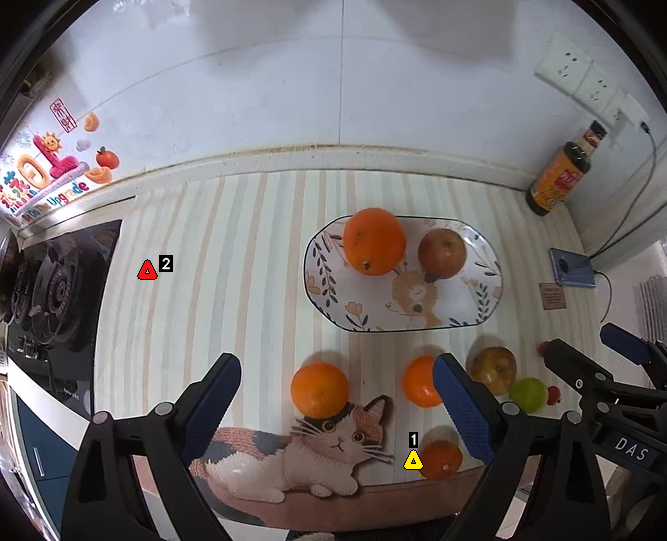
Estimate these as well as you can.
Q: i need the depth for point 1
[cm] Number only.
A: 25.7
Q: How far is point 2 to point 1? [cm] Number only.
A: 48.4
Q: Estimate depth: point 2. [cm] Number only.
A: 33.9
